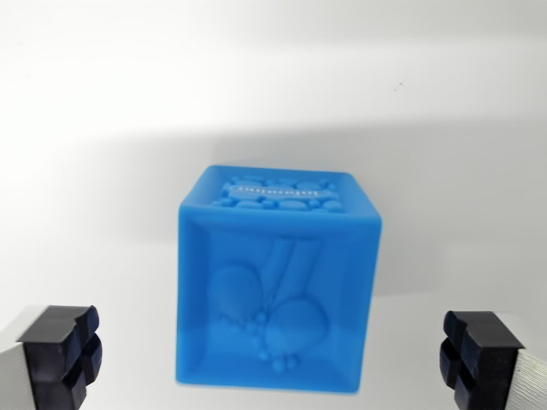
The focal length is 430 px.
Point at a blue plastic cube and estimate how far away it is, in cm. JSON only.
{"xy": [278, 243], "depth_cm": 11.7}
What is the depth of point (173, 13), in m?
0.15
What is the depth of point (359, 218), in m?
0.12
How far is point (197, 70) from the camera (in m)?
0.15
